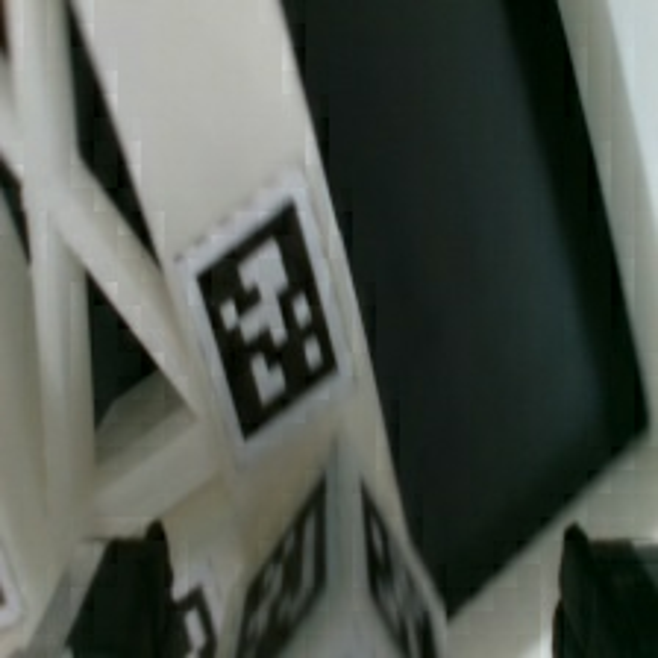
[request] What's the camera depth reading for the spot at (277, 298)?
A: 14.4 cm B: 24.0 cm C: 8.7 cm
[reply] C: 8.7 cm
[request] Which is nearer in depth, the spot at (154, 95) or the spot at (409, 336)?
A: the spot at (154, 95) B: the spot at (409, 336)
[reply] A: the spot at (154, 95)
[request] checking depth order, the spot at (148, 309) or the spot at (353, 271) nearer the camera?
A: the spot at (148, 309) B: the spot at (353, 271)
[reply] A: the spot at (148, 309)
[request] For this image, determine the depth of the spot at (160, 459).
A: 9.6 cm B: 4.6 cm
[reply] A: 9.6 cm
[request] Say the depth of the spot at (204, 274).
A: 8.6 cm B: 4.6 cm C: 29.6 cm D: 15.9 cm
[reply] A: 8.6 cm
